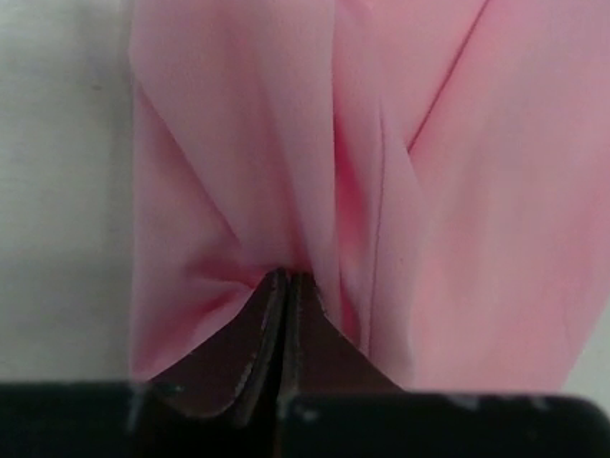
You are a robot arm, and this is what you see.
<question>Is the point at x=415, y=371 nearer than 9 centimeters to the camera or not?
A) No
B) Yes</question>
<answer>A</answer>
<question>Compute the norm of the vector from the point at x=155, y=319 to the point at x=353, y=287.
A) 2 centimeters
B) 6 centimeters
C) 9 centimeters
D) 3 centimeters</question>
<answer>B</answer>
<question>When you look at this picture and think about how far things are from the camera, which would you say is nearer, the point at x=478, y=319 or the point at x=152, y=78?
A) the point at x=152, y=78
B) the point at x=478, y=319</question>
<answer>A</answer>
